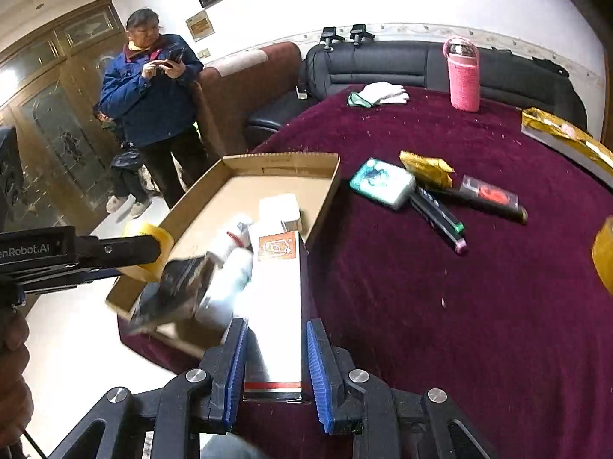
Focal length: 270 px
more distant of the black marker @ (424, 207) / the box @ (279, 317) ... black marker
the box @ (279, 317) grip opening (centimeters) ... 2.8
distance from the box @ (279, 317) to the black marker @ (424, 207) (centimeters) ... 24.1
